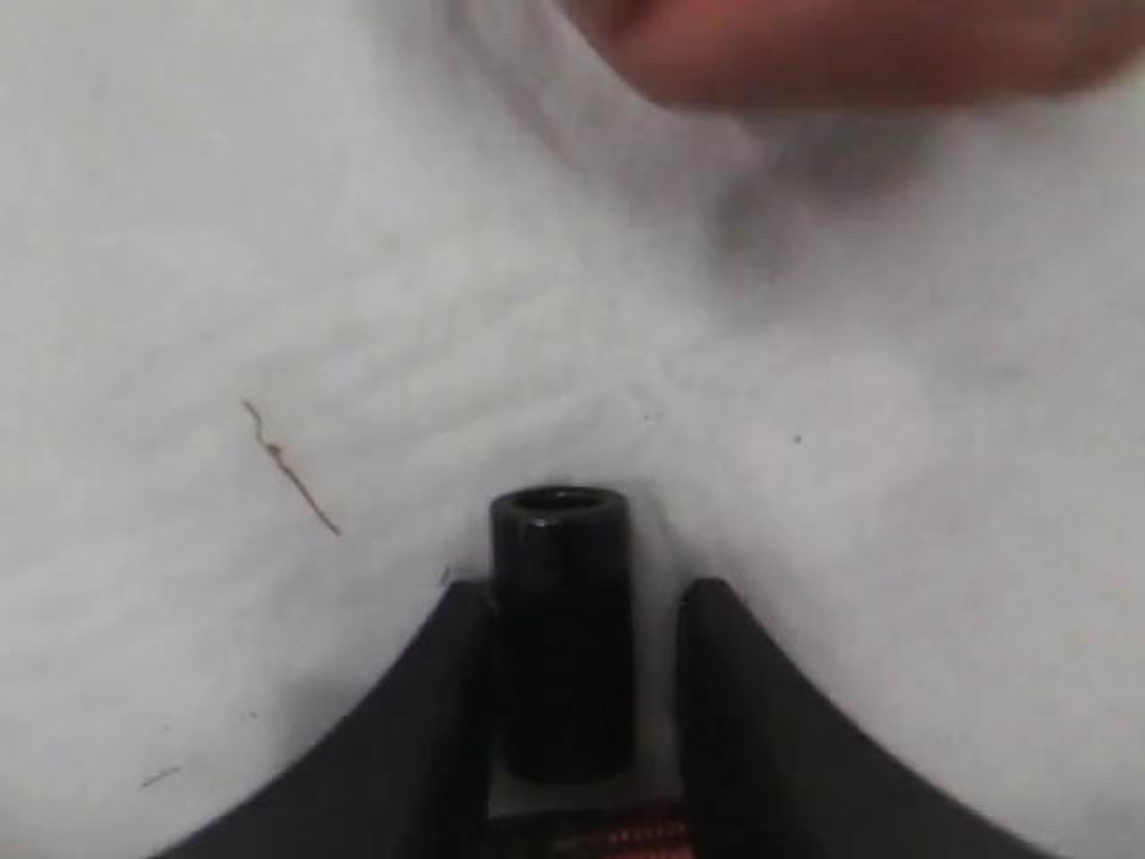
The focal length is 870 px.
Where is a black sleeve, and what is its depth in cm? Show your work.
Pixel: (562, 627)
Opposite edges: (560, 485), (567, 784)
Size in the image = √((567 − 560)² + (784 − 485)²) = 299 px
Physical size ≈ 3.5 cm
Distance from the camera = focal length × physical size / size in the image = 870 × 3.5 / 299 = 10.2 cm
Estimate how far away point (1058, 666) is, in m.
0.117
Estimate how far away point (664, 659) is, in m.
0.089
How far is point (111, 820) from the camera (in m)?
0.124
